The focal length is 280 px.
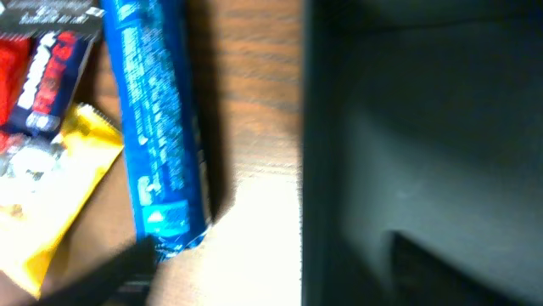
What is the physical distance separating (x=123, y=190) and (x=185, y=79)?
109 millimetres

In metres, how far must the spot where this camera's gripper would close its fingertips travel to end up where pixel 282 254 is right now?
0.079

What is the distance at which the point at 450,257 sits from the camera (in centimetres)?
14.0

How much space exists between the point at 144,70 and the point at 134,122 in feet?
0.087

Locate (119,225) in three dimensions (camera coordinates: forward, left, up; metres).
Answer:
(0.208, 0.114, -0.056)

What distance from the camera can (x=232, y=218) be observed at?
0.177 m

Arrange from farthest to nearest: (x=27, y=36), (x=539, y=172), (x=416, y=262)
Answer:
1. (x=27, y=36)
2. (x=539, y=172)
3. (x=416, y=262)

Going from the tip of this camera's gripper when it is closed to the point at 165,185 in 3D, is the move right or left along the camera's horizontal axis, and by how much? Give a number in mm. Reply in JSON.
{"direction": "left", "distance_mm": 53}

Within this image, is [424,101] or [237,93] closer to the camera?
[424,101]

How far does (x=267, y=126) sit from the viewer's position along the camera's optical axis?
163 millimetres

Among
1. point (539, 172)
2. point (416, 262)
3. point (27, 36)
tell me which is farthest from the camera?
point (27, 36)

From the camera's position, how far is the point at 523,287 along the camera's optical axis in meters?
0.131

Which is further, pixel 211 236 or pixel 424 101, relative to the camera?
pixel 211 236

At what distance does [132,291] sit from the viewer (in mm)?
73

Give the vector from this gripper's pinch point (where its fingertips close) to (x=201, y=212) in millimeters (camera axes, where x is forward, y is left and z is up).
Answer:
(57, 37, 1)

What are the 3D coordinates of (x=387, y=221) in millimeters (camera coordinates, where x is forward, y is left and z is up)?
(147, -63, -37)

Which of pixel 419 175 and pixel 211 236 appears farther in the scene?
pixel 211 236

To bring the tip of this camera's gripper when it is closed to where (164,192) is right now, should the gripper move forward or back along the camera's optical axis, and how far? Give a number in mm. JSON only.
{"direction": "forward", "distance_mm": 46}

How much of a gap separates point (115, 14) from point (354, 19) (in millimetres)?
120

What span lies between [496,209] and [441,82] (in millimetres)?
67

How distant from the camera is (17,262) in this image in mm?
206

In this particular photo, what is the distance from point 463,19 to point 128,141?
0.173 metres

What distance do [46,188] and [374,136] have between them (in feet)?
0.699

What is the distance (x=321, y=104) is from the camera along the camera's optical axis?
0.500ft

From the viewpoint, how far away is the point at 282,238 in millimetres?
167

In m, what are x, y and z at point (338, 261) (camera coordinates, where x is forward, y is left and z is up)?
(0.158, -0.040, -0.063)

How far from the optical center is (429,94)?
5.32 inches
